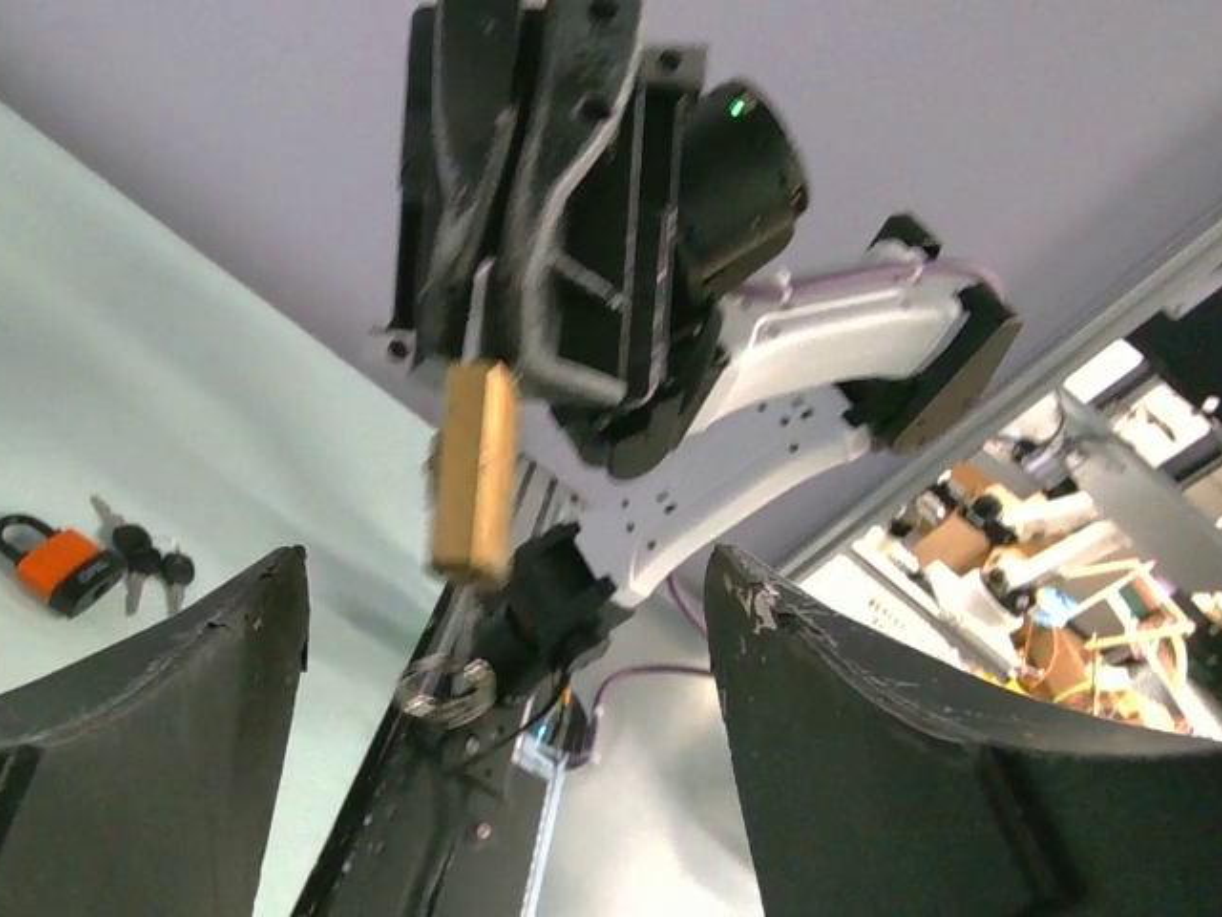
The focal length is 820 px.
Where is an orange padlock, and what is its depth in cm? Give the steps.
Location: (67, 568)
Endpoints: (27, 586), (75, 530)
Apparent span = √((75 - 27)² + (586 - 530)²) = 74 px
Physical span ≈ 4.1 cm
Depth = focal length × physical span / apparent span = 820 × 4.1 / 74 = 45.4 cm
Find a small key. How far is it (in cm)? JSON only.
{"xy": [174, 564], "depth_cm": 53.2}
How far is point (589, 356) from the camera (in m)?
0.191
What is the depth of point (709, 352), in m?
0.336
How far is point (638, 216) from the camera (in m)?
0.203
